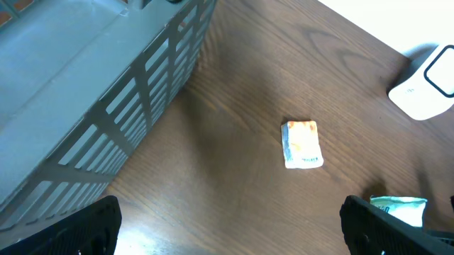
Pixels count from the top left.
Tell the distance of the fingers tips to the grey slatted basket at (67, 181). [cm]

Roughly 12.3 centimeters.

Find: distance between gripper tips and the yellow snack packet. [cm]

Roughly 29.1 centimeters.

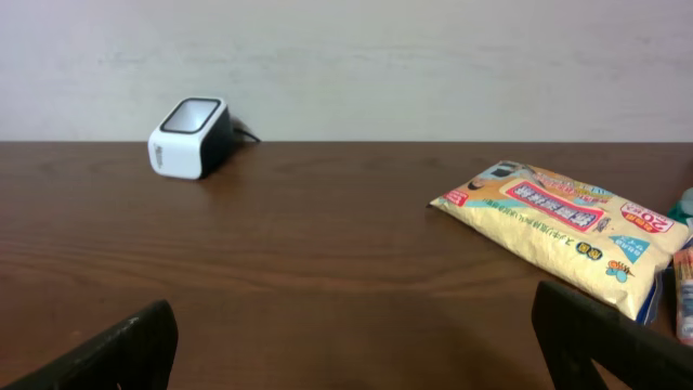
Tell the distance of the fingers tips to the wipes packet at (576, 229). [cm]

Roughly 31.8 centimeters.

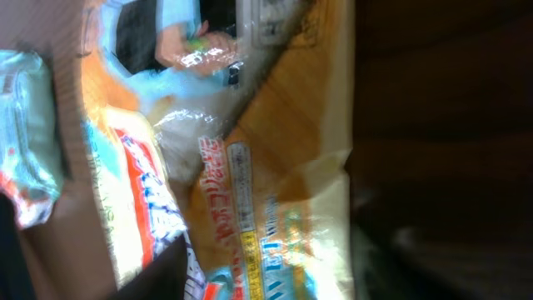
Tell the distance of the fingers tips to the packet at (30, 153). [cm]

Roughly 23.6 centimeters.

